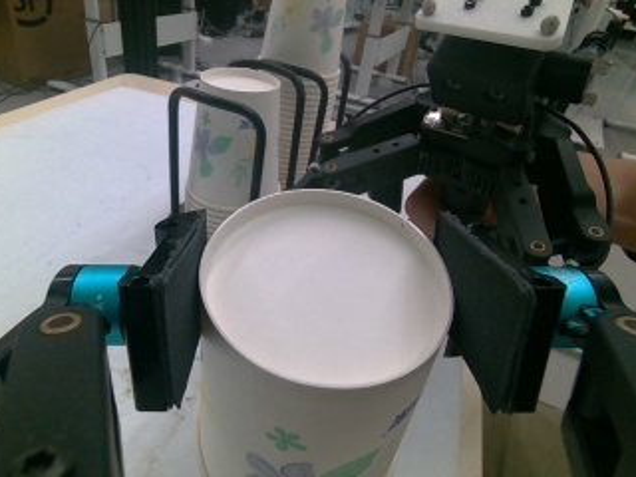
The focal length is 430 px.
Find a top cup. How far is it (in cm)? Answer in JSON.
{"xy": [305, 34], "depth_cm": 32.8}
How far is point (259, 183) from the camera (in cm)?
27.7
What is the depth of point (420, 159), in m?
0.206
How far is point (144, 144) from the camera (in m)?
0.485
